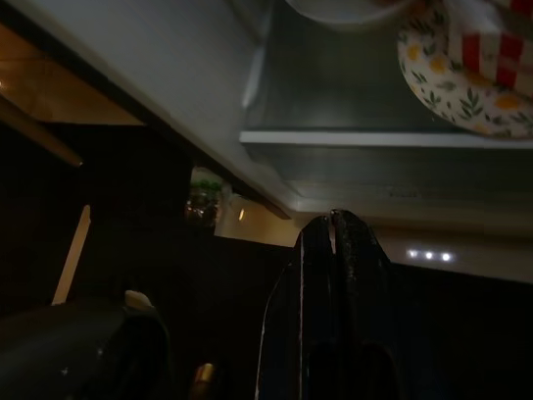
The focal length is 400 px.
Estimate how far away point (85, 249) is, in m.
0.80
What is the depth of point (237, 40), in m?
0.42
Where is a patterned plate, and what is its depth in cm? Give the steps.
Pixel: (464, 98)
Endpoints: (404, 23), (522, 137)
Size in pixels = √((522 - 404)² + (137 - 23)²) = 164 px
Real size ≈ 14.5 cm
Distance from the camera = focal length × real size / size in pixels = 400 × 14.5 / 164 = 35.4 cm
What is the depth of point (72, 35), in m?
0.24
